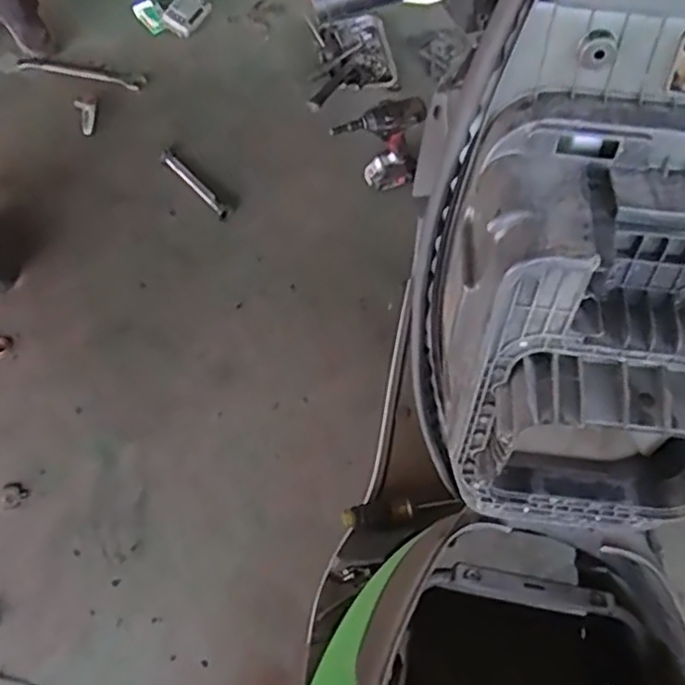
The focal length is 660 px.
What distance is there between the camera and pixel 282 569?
132.1cm

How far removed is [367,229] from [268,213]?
0.26 metres

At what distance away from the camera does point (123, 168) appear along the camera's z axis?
1827mm

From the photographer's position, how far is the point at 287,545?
1343 millimetres

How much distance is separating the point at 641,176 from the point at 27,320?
57.83 inches

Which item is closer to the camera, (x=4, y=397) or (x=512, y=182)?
(x=512, y=182)

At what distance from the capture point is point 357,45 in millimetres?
2032

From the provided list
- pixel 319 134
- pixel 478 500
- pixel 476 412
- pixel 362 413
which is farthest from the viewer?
pixel 319 134

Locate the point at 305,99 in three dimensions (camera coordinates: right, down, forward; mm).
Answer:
(-102, -667, 1816)

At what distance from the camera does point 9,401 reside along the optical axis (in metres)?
1.48

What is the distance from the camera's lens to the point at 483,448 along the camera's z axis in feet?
1.98

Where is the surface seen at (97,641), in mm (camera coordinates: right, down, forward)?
(-459, 561, 1260)

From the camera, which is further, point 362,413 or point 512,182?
point 362,413

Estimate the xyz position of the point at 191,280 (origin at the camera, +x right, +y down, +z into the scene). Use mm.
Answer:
(-375, -156, 1655)

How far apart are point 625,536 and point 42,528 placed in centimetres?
113.3

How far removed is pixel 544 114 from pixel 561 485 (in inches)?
13.39

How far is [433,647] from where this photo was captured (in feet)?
2.83

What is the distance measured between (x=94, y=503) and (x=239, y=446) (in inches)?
12.26

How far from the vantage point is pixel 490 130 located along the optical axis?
0.54m

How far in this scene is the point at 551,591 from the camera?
2.432 feet

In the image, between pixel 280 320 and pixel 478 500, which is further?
pixel 280 320

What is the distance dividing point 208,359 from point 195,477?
0.954 feet

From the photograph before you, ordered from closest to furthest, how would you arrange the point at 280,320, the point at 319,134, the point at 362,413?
the point at 362,413 → the point at 280,320 → the point at 319,134
